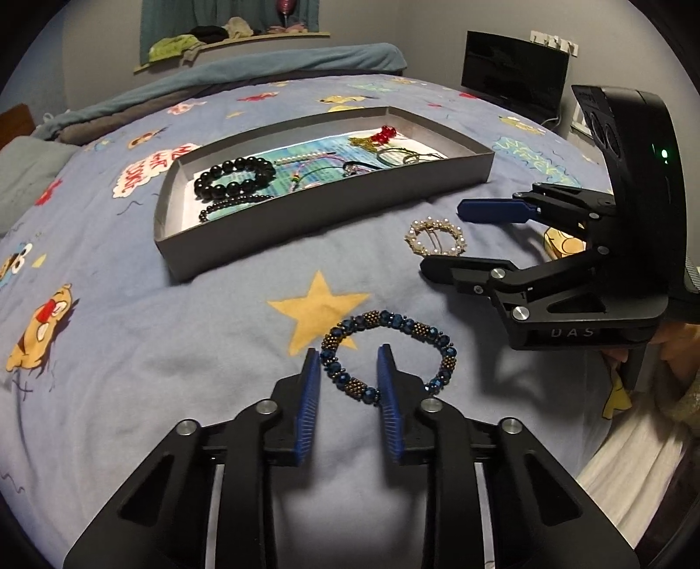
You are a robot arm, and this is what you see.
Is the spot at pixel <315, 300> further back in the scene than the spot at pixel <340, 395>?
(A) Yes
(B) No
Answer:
A
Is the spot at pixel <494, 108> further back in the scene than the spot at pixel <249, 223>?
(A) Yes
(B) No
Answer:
A
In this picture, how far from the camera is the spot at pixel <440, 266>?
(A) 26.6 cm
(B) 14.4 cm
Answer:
B
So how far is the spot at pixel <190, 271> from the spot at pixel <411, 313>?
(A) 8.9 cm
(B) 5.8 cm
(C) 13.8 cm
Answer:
C
